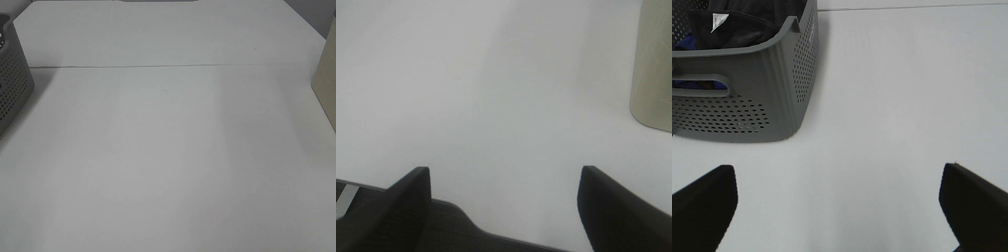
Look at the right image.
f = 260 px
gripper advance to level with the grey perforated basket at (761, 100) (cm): 22.5
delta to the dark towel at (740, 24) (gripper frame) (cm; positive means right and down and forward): [-16.0, -5.9, 36.4]
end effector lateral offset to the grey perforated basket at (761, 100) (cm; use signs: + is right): -9.8
